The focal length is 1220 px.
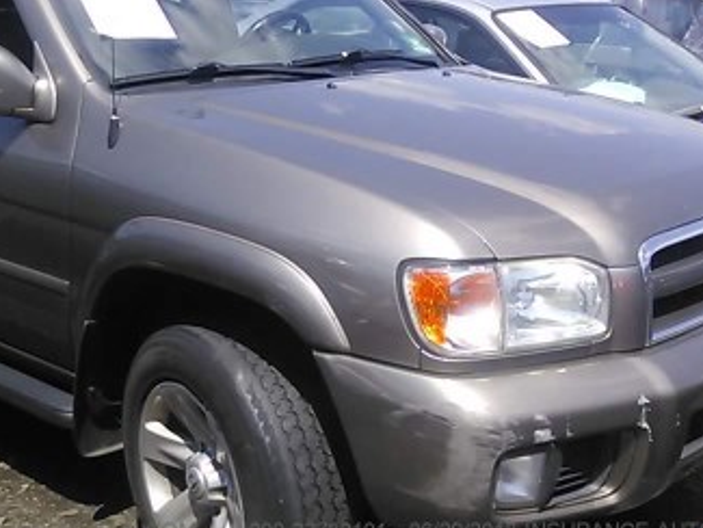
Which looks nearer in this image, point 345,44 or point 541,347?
point 541,347

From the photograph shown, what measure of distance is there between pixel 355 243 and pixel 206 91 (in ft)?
3.01

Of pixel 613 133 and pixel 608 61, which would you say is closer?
pixel 613 133

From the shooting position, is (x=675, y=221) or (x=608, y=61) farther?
(x=608, y=61)

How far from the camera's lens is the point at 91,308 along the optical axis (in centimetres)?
326

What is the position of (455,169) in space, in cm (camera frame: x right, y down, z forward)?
(25, -23, 298)

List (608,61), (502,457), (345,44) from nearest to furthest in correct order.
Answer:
(502,457) → (345,44) → (608,61)

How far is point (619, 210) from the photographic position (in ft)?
9.71

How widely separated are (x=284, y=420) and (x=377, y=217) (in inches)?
21.0

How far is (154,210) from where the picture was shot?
3100mm

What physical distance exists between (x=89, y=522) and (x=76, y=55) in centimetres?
145

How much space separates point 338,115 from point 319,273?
2.18 ft

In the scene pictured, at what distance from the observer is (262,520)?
2890mm

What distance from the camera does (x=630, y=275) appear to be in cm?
287

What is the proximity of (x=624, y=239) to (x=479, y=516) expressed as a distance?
2.40ft

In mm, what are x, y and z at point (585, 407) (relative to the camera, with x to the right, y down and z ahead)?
(511, 317, 2734)

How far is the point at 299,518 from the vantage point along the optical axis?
9.34 feet

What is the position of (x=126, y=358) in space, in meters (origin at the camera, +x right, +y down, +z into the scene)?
(-0.65, 0.27, 3.47)

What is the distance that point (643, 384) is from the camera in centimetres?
283

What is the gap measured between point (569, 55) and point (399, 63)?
2.45m

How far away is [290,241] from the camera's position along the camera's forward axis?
112 inches

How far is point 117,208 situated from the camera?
320cm

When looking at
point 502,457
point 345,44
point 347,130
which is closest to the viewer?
point 502,457
